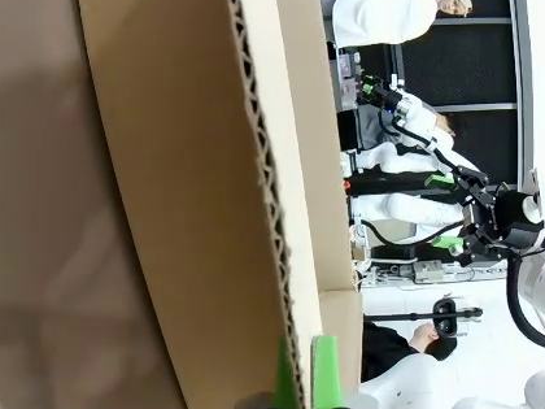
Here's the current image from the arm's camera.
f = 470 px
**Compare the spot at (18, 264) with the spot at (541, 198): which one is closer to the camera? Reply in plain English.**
Of the spot at (18, 264) and the spot at (541, 198), nearest the camera position is the spot at (18, 264).

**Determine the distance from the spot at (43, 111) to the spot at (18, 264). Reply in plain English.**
As the crow flies, the spot at (43, 111) to the spot at (18, 264) is 0.065 m.

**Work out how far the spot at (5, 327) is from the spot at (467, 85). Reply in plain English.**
The distance from the spot at (5, 327) to the spot at (467, 85) is 4.805 m.

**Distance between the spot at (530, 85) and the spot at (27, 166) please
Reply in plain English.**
From the spot at (530, 85) to the spot at (27, 166) it is 4.794 m.

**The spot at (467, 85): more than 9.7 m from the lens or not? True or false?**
false

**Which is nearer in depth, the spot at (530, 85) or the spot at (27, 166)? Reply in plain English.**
Between the spot at (530, 85) and the spot at (27, 166), the one that comes first in depth is the spot at (27, 166).

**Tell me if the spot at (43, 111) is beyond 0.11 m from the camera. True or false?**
true

